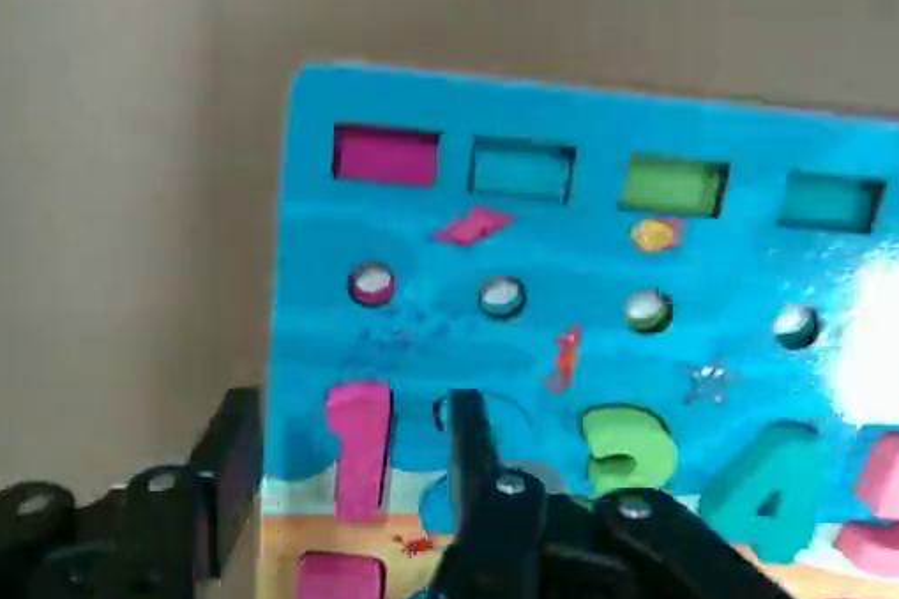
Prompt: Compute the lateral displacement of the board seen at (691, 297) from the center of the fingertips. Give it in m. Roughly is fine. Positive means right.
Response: 0.08

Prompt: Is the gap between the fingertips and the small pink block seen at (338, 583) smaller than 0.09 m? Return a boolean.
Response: true

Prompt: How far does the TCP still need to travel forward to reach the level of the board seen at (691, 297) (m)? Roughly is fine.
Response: 0.02

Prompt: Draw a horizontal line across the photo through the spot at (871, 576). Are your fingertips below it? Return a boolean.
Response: false

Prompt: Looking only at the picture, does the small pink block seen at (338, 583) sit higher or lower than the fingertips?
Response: lower

